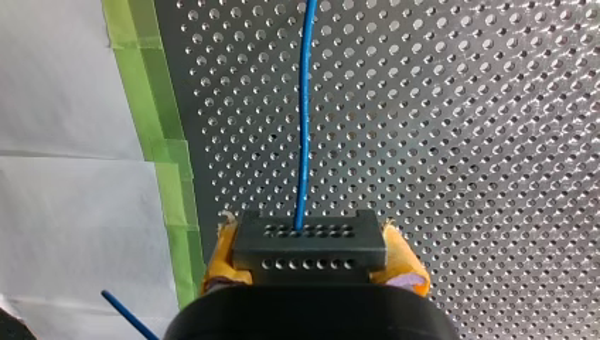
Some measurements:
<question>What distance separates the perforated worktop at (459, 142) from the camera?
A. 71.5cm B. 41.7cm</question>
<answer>B. 41.7cm</answer>
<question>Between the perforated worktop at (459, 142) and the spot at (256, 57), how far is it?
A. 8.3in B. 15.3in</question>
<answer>A. 8.3in</answer>
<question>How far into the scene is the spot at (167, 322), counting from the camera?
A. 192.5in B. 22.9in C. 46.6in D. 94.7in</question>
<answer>B. 22.9in</answer>
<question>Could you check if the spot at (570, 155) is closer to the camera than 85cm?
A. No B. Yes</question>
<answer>B. Yes</answer>
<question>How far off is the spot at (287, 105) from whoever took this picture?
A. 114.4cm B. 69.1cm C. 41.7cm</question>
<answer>C. 41.7cm</answer>
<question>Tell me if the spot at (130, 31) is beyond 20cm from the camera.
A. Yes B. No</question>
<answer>A. Yes</answer>
